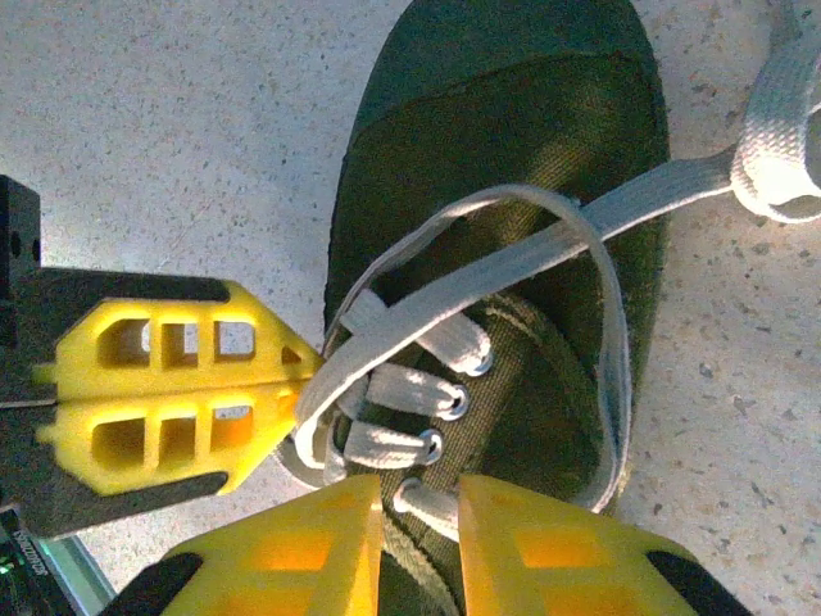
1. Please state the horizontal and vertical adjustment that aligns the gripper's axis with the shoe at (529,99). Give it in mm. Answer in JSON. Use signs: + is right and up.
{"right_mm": 27, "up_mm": 65}
